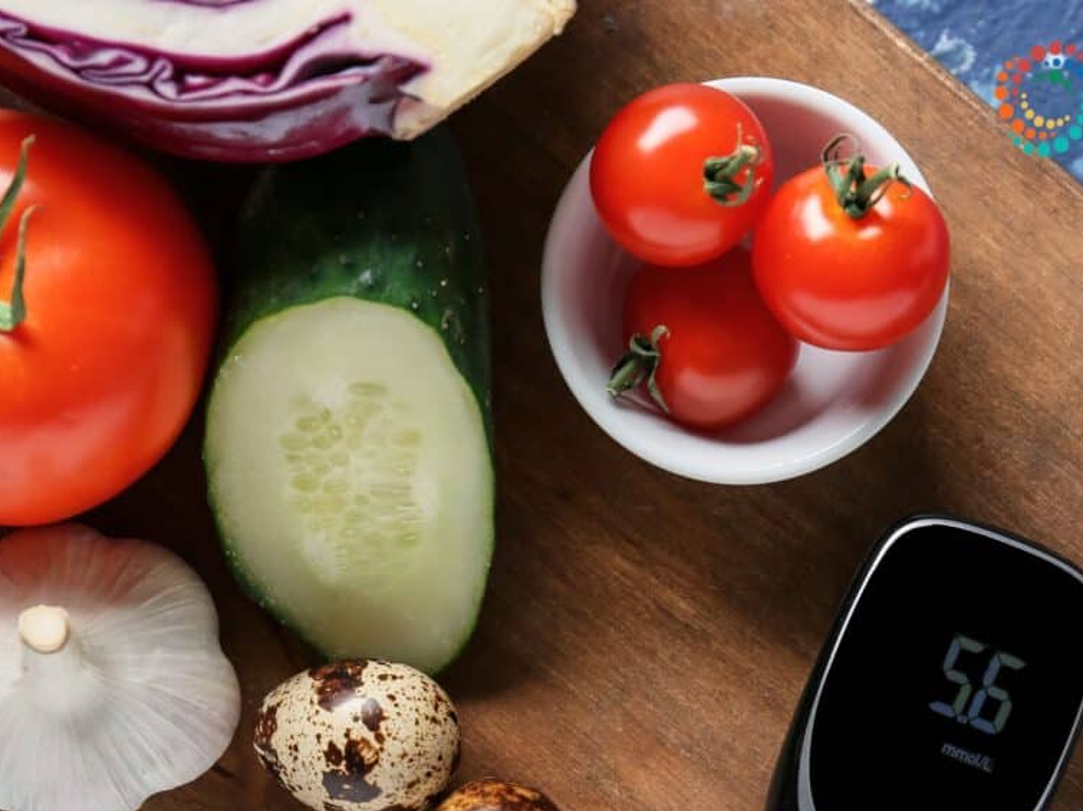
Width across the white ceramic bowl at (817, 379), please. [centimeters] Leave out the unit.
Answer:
6.9
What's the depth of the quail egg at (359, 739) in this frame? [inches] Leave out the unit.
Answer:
14.7
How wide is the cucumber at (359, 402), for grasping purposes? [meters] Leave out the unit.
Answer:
0.046
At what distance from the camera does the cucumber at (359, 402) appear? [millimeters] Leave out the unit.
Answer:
377
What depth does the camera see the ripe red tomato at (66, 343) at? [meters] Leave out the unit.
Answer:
0.348
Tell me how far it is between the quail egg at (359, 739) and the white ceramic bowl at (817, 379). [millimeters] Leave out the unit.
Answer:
101
